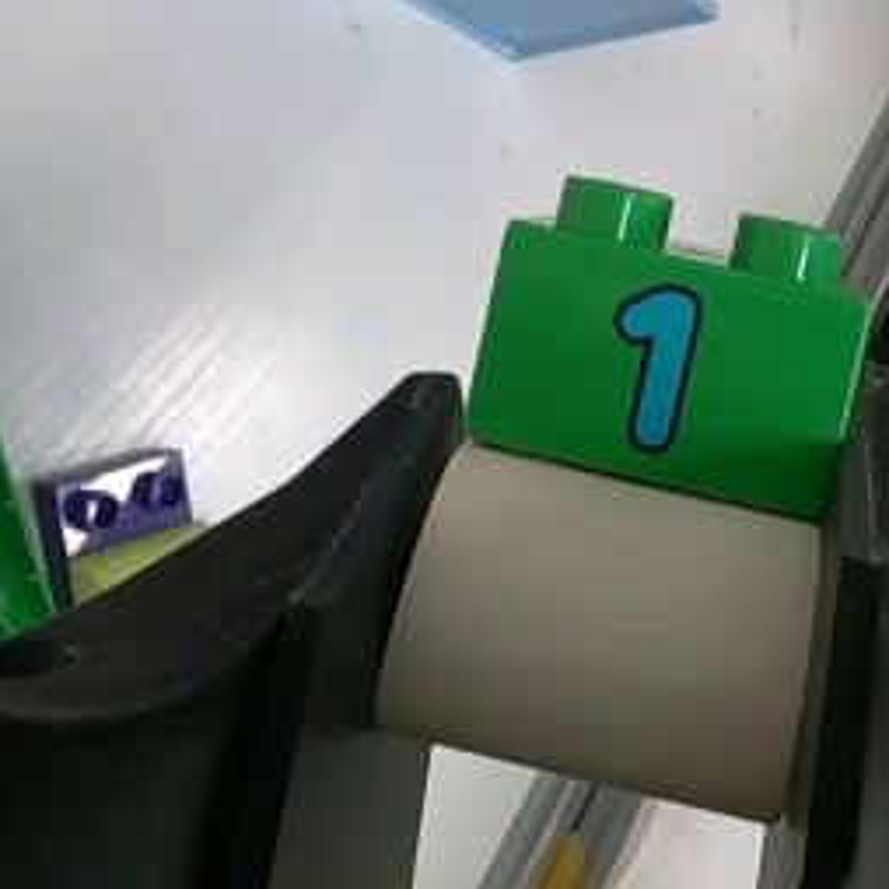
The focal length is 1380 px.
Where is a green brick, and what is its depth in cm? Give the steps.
Location: (687, 372)
Edges: (490, 302), (855, 383)
Span in pixels = √((855 − 490)² + (383 − 302)²) = 374 px
Physical span ≈ 3.2 cm
Depth = focal length × physical span / span in pixels = 1380 × 3.2 / 374 = 11.8 cm
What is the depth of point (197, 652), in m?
0.076
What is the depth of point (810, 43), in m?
0.555
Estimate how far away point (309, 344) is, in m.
0.350
